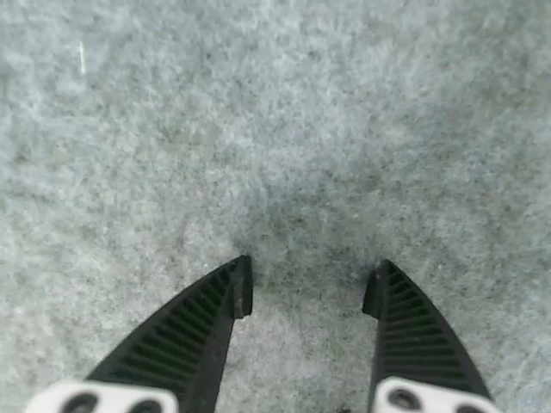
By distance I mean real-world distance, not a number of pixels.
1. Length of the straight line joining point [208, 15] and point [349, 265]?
3.2 in
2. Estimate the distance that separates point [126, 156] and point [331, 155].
approx 2.3 in
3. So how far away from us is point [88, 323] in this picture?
Its depth is about 4.8 in.
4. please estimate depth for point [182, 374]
The depth is 3.1 in.
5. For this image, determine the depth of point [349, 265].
4.8 in, roughly.
